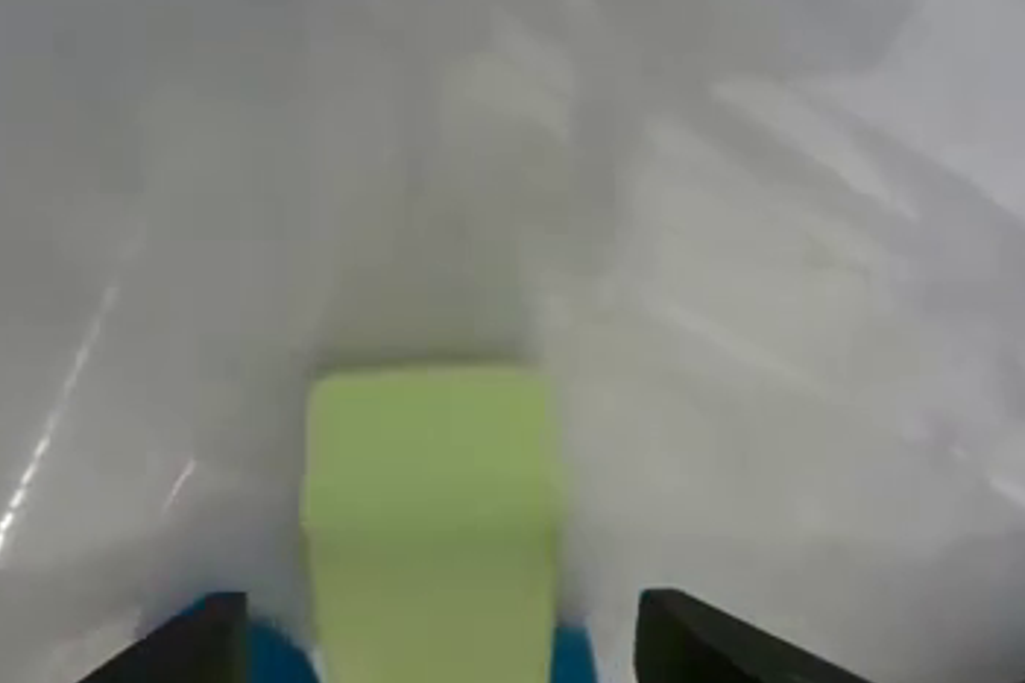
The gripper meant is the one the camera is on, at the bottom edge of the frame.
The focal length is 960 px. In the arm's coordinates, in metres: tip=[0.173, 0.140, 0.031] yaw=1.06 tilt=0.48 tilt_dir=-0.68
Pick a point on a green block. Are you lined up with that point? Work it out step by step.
Green block: at (431, 619)
Where the gripper would land: (469, 604)
Error right in the image ≈ -0.005 m
Error up in the image ≈ -0.004 m
Image right, in the arm's axes = (cos(yaw), sin(yaw)) = (cos(1.06), sin(1.06)) = (0.489, 0.872)
Image up, in the arm's axes = (-sin(yaw), cos(yaw)) = (-0.872, 0.489)
Move = error right × image right + error up × image up = -0.005 × (0.489, 0.872) + (-0.004) × (-0.872, 0.489) = (0.001, -0.006) m
New position = tip + move = (0.173, 0.140) + (0.001, -0.006) = (0.174, 0.134) m
Distance to move = √(0.001² + (-0.006)²) = 0.006 m
Lined up (within 0.02 m)? 0.006 < 0.02, so yes
